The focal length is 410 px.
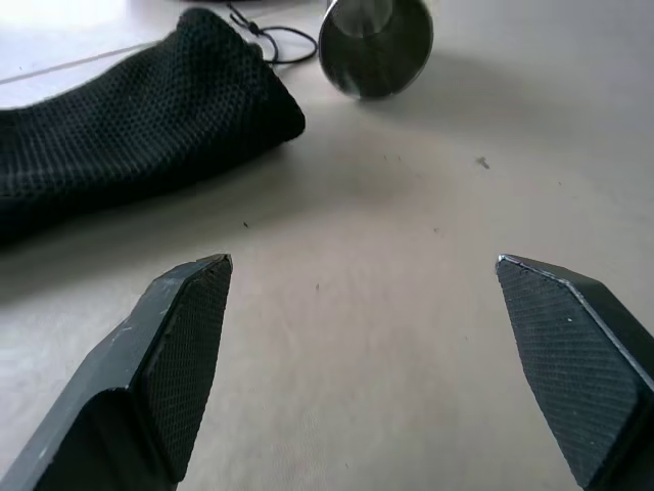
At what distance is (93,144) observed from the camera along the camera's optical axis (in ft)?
0.558

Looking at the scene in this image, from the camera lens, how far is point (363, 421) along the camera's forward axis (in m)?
0.127

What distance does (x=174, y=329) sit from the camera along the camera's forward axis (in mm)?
66

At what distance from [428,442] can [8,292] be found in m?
0.155

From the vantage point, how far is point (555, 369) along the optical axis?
7.7 centimetres

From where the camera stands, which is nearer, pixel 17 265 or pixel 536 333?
pixel 536 333

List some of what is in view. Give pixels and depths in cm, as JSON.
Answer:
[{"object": "cup", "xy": [375, 41], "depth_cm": 24.2}]

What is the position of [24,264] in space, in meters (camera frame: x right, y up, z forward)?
(-0.117, -0.007, 0.152)

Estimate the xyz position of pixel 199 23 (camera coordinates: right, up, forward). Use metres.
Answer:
(-0.059, 0.102, 0.182)

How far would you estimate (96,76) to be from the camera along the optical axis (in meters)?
0.202

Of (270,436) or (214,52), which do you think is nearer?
(270,436)

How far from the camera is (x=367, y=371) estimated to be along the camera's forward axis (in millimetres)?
137

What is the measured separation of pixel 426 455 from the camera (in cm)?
11.9

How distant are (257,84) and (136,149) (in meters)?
0.060

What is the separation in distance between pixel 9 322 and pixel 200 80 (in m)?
0.125

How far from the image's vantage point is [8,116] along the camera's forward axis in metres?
0.179

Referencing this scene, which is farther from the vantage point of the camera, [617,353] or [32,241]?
[32,241]

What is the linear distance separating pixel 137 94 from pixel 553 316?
194 millimetres
